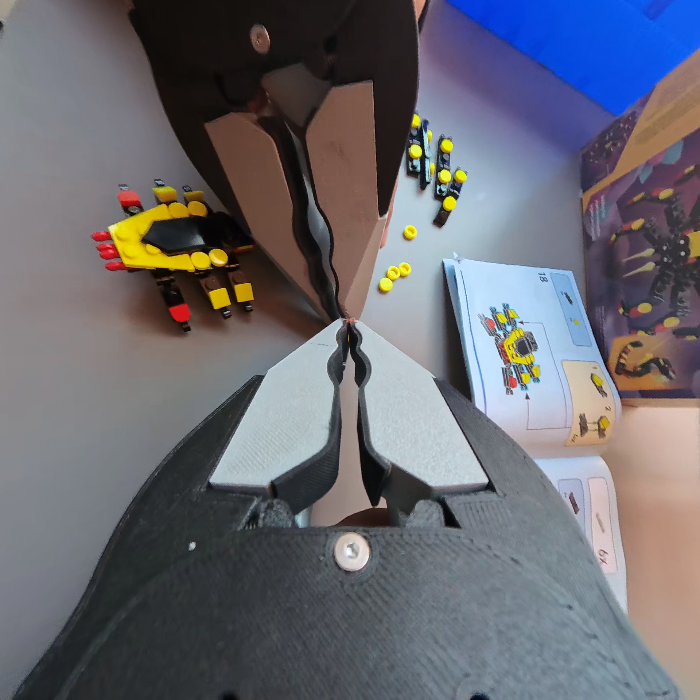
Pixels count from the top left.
<question>So how far away from us is the surface at (444, 134) in this picture in cm?</question>
<answer>20.9 centimetres</answer>
<question>So how far away from us is the open instruction booklet at pixel (530, 356) in this picture in cm?</question>
<answer>17.6 centimetres</answer>
<question>So how far away from us is the purple lego box at pixel (651, 265) in this picture in cm?</question>
<answer>17.3 centimetres</answer>
<question>So how far away from us is the surface at (293, 439) in this picture in cm?</question>
<answer>7.5 centimetres</answer>
<question>So how far away from us is the surface at (210, 361) in this picture in cm?</question>
<answer>15.2 centimetres</answer>
<question>So how far away from us is the surface at (431, 236) in this picture in cm?</question>
<answer>19.3 centimetres</answer>
